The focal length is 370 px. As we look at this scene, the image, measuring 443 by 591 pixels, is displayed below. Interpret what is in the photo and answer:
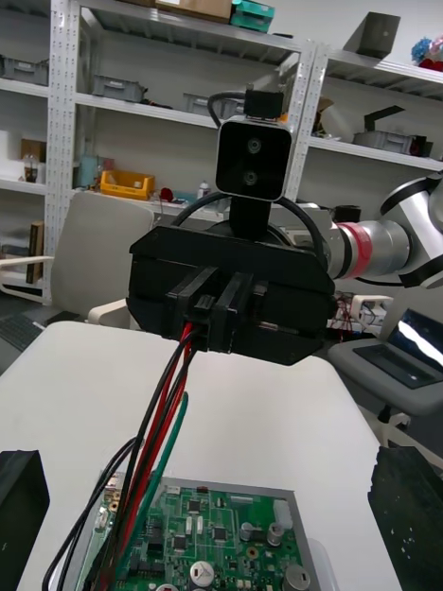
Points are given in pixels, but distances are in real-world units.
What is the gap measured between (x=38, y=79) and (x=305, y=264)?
107.11 inches

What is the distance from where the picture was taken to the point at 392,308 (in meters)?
1.791

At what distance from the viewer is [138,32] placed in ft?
8.067

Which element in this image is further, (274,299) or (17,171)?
(17,171)

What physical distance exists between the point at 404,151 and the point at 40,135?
2.601 m

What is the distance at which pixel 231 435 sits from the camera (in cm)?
65.8

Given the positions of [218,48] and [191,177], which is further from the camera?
[191,177]

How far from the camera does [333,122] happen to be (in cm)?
273.9

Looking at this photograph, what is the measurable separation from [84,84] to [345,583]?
2.803 meters

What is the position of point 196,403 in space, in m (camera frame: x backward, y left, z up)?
(-0.731, 0.049, -0.212)

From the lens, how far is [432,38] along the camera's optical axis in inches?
98.76

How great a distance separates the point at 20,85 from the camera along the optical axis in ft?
7.337

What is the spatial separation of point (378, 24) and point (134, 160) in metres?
1.813

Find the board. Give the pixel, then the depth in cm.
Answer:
(216, 541), 31.4 cm

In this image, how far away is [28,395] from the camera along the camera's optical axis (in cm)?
66.3

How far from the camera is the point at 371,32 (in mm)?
2208

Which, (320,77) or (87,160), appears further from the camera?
(87,160)

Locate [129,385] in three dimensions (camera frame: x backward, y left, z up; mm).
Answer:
(-746, 185, -181)
